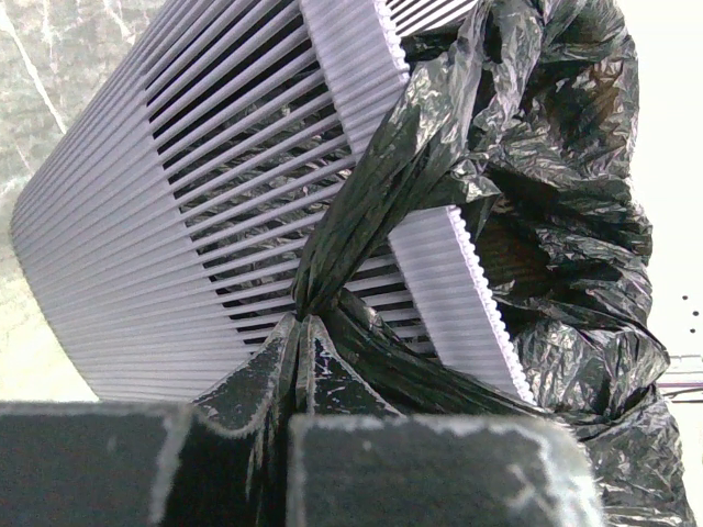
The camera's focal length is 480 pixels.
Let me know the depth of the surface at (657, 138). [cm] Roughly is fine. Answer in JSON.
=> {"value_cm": 71}
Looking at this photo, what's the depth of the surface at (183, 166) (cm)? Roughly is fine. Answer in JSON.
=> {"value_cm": 17}
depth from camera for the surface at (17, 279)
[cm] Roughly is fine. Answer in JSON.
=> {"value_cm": 29}
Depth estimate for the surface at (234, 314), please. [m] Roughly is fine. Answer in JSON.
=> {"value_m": 0.19}
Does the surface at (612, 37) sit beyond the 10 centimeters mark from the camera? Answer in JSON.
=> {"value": true}
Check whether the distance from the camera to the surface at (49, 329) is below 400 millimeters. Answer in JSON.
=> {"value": true}
